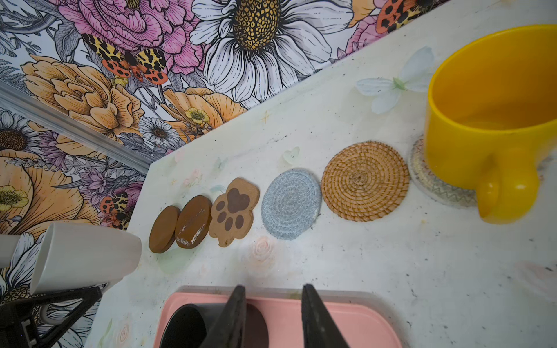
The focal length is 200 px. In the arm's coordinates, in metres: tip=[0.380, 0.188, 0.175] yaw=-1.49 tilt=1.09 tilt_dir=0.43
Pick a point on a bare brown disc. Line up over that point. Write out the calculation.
Bare brown disc: pixel (366, 175)
Spot straight below the gripper: (355, 298)
Offset right in the image ≈ 0.044 m
Offset up in the image ≈ 0.132 m
Image right, in the arm's axes = (cos(yaw), sin(yaw)) = (cos(-1.49), sin(-1.49)) = (0.081, -0.997)
Image up, in the arm's axes = (-sin(yaw), cos(yaw)) = (0.997, 0.081)
Move = offset right · image right + offset up · image up = 0.044 · (0.081, -0.997) + 0.132 · (0.997, 0.081) = (0.135, -0.033) m
New position = tip + move = (0.380, 0.188) + (0.135, -0.033) = (0.515, 0.155) m
Distance to move = √(0.135² + (-0.033)²) = 0.139 m
Lined up before moving (within 0.02 m)? 0.139 ≥ 0.02, so no
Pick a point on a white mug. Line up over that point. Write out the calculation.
White mug: pixel (88, 255)
Spot straight below the gripper: (355, 298)
Offset right in the image ≈ -0.277 m
Offset up in the image ≈ 0.049 m
Image right, in the arm's axes = (cos(yaw), sin(yaw)) = (cos(-1.49), sin(-1.49)) = (0.081, -0.997)
Image up, in the arm's axes = (-sin(yaw), cos(yaw)) = (0.997, 0.081)
Move = offset right · image right + offset up · image up = -0.277 · (0.081, -0.997) + 0.049 · (0.997, 0.081) = (0.026, 0.280) m
New position = tip + move = (0.380, 0.188) + (0.026, 0.280) = (0.406, 0.468) m
Distance to move = √(0.026² + 0.280²) = 0.281 m
Lined up before moving (within 0.02 m)? 0.281 ≥ 0.02, so no
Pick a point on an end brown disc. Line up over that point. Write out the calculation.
End brown disc: pixel (194, 219)
Spot straight below the gripper: (355, 298)
Offset right in the image ≈ -0.299 m
Offset up in the image ≈ 0.145 m
Image right, in the arm's axes = (cos(yaw), sin(yaw)) = (cos(-1.49), sin(-1.49)) = (0.081, -0.997)
Image up, in the arm's axes = (-sin(yaw), cos(yaw)) = (0.997, 0.081)
Move = offset right · image right + offset up · image up = -0.299 · (0.081, -0.997) + 0.145 · (0.997, 0.081) = (0.120, 0.310) m
New position = tip + move = (0.380, 0.188) + (0.120, 0.310) = (0.500, 0.498) m
Distance to move = √(0.120² + 0.310²) = 0.332 m
Lined up before moving (within 0.02 m)? 0.332 ≥ 0.02, so no
